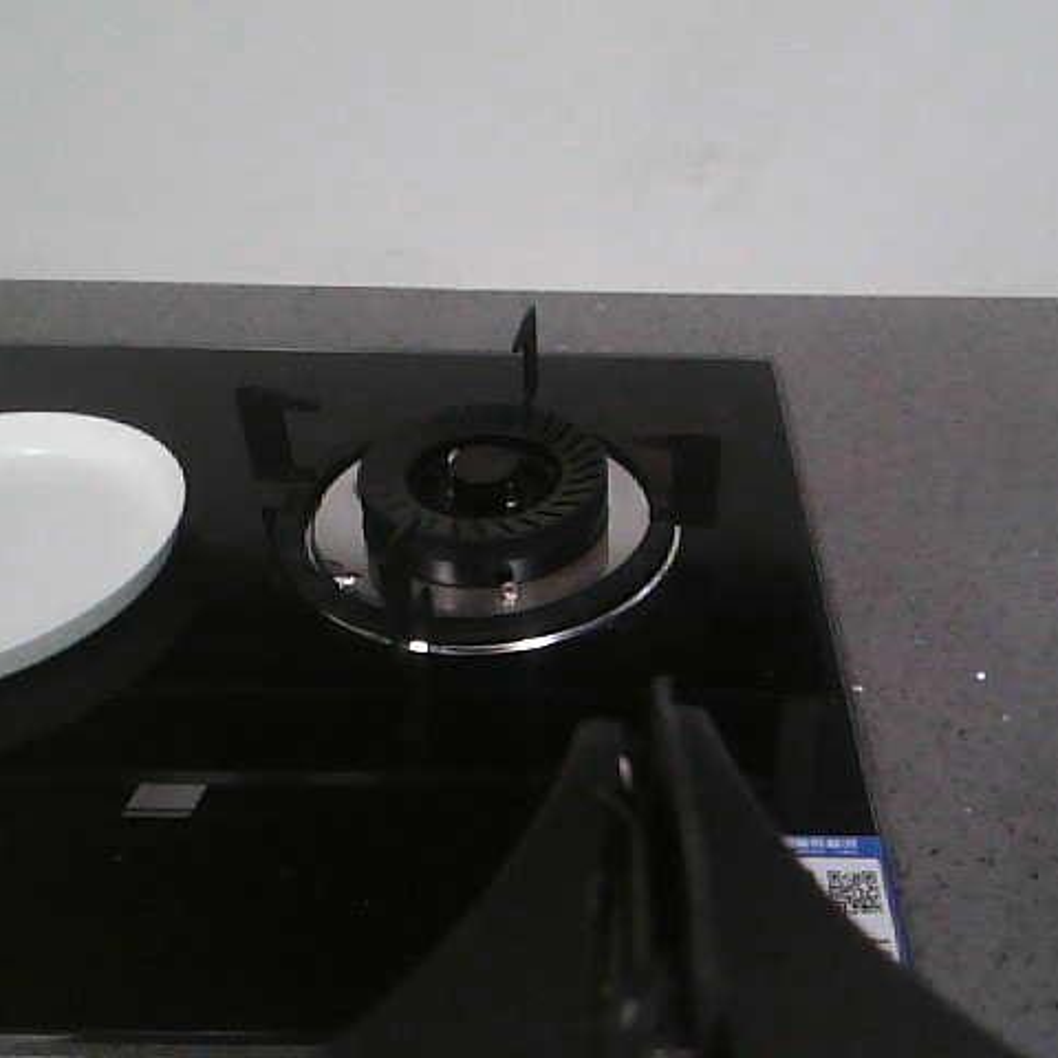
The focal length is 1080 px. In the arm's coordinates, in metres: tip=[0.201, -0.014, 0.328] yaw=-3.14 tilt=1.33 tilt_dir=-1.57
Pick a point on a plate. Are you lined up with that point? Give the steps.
Plate: pixel (27, 536)
Where the gripper would land if lowered straight down: below the image
Gap right in the image ≈ -0.268 m
Gap up in the image ≈ 0.305 m
Image right, in the arm's axes = (cos(yaw), sin(yaw)) = (cos(-3.14), sin(-3.14)) = (-1.000, -0.002)
Image up, in the arm's axes = (-sin(yaw), cos(yaw)) = (0.002, -1.000)
Move = gap right × image right + gap up × image up = -0.268 × (-1.000, -0.002) + 0.305 × (0.002, -1.000) = (0.269, -0.304) m
New position = tip + move = (0.201, -0.014) + (0.269, -0.304) = (0.470, -0.318) m
Distance to move = √(0.269² + (-0.304)²) = 0.406 m
Lined up (within 0.02 m)? 0.406 ≥ 0.02, so no
